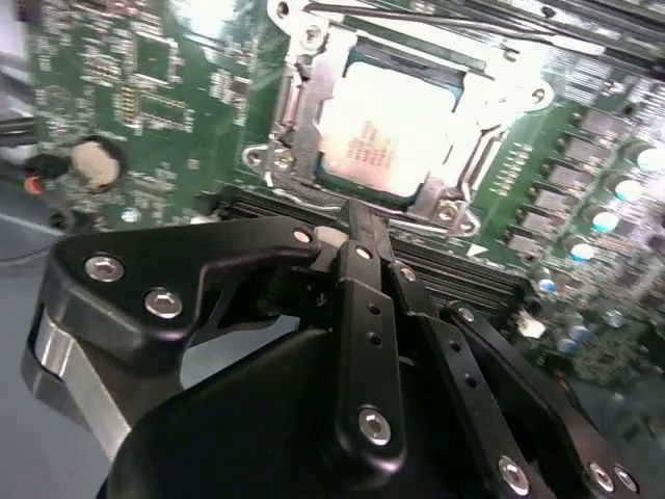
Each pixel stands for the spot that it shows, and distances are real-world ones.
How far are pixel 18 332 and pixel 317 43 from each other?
15.0cm

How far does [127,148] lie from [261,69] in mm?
71

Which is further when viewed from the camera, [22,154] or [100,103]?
[22,154]

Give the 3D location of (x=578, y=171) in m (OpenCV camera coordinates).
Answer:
(0.093, -0.028, 0.153)

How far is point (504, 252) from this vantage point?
0.18m

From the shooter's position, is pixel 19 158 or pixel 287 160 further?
pixel 19 158

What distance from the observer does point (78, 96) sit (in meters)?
0.17

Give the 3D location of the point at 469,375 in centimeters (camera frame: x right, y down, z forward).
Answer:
(3.0, 2.8, 8.8)

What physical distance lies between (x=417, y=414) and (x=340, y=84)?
113 millimetres

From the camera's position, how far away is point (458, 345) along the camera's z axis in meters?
0.10

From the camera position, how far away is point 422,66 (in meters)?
0.14

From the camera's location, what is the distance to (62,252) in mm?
72

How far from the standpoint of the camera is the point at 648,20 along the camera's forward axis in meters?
0.13

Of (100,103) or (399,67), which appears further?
(100,103)

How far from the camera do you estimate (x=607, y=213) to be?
0.16 metres

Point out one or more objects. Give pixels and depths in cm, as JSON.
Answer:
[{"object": "cpu", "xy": [389, 130], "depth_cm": 15.2}, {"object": "green motherboard", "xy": [157, 93], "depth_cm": 16.4}]

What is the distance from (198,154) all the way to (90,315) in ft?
0.39

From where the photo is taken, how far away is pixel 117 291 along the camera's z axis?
70mm
